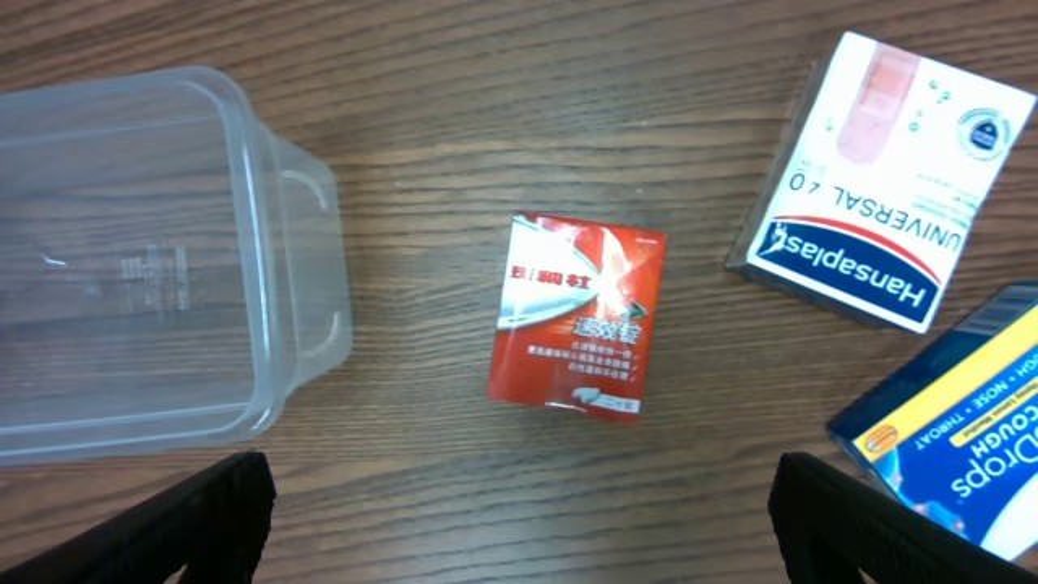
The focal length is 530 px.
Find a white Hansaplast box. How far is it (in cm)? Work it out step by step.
Pixel: (866, 185)
Opposite edges: (826, 303), (935, 61)
Size in pixels = √((935 − 826)² + (303 − 61)²) = 265 px
Actual size ≈ 10.9 cm
Distance from the camera = focal length × actual size / size in pixels = 530 × 10.9 / 265 = 21.8 cm
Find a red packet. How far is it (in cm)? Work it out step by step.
Pixel: (578, 317)
Opposite edges: (562, 407), (590, 222)
Size in pixels = √((590 − 562)² + (407 − 222)²) = 187 px
Actual size ≈ 8.4 cm
Distance from the camera = focal length × actual size / size in pixels = 530 × 8.4 / 187 = 23.8 cm
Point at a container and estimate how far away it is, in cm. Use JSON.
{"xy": [299, 325], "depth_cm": 21.5}
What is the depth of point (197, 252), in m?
0.29
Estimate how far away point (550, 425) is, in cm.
27.3
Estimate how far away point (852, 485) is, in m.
0.08
